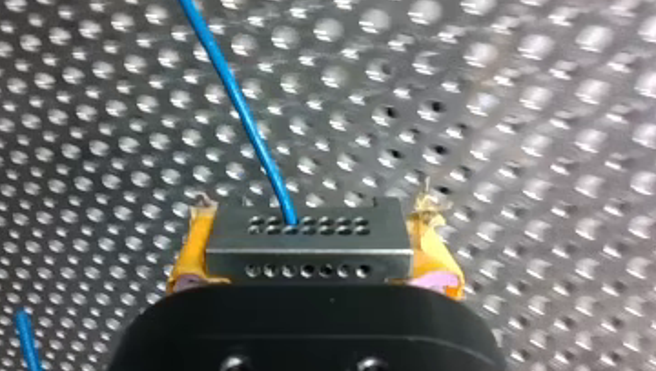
1. how far apart the point at (137,340) and the grey metal connector at (305,239)
(in mm) Answer in a sentence.
As the crow flies, the point at (137,340) to the grey metal connector at (305,239) is 47 mm.
2. The grey metal connector at (305,239) closer than 58 mm to the lens?
No.
3. Where along the depth axis is the point at (571,159), counting from the camera (mm)? Answer in a sentence.
From the lens, the point at (571,159) is about 225 mm away.
